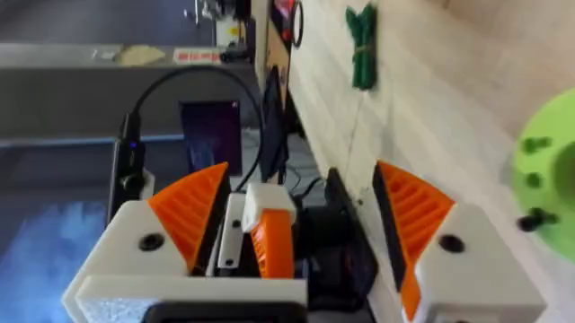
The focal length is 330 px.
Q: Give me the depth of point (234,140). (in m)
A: Looks like 2.138 metres.
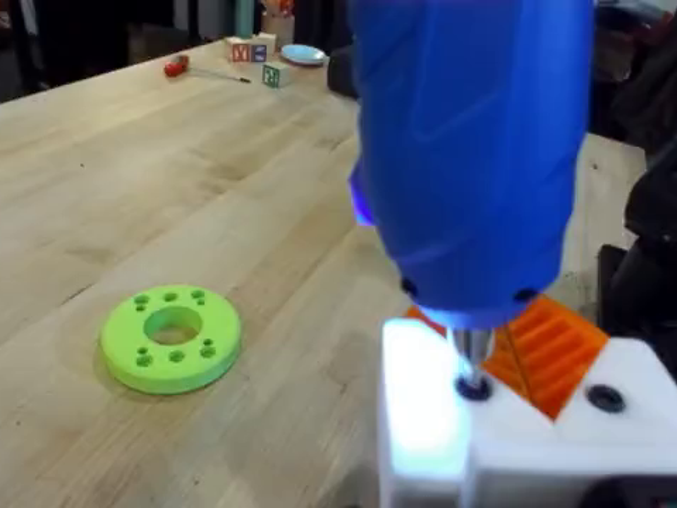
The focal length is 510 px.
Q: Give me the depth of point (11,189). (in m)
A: Looks like 0.492 metres.
